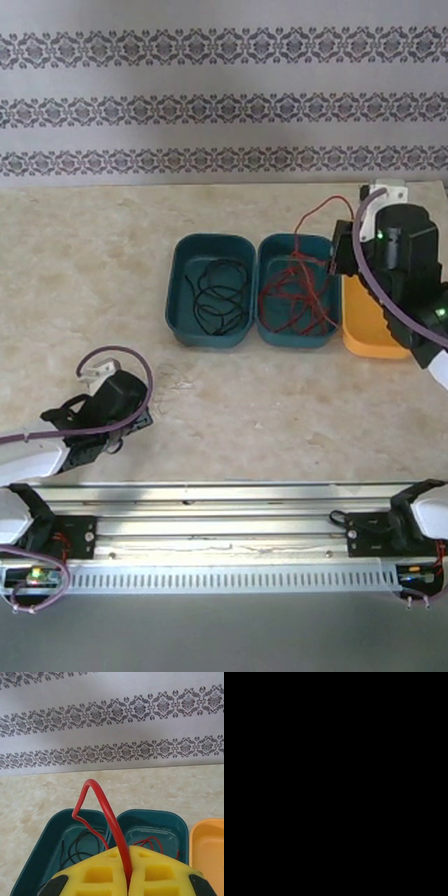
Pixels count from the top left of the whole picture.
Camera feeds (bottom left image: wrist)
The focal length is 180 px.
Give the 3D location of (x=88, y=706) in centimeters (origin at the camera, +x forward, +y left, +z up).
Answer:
(48.9, 6.2, 20.5)

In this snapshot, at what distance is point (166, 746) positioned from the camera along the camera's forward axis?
53.4cm

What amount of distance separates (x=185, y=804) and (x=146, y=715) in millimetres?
259

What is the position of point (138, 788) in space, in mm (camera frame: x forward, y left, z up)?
(556, -82, -14)

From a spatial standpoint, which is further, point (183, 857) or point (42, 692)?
point (42, 692)

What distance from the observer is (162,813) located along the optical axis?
0.41 meters

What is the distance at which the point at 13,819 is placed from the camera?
592 millimetres

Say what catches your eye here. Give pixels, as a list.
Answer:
- red cable [111,812]

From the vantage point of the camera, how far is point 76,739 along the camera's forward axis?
57.7 centimetres

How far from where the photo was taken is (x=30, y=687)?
18.91 inches

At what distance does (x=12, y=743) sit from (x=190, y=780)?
588mm

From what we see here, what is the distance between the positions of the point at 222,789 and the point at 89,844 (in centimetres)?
38.6

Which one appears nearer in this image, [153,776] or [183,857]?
[183,857]

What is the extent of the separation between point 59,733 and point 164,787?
358 millimetres

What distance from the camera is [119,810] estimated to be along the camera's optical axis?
519 millimetres

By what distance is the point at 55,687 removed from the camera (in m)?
0.47

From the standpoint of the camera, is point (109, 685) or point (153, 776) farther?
point (153, 776)

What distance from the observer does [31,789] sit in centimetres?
67.3
